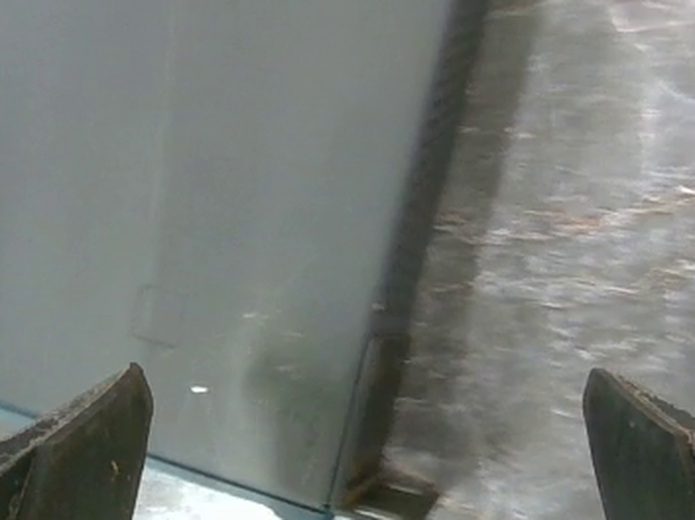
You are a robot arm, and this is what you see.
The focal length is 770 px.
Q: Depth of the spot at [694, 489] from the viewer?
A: 9.8 cm.
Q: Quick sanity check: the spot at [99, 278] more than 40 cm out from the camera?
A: No.
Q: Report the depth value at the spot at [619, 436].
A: 12.8 cm.
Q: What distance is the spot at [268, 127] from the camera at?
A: 18.0 cm.
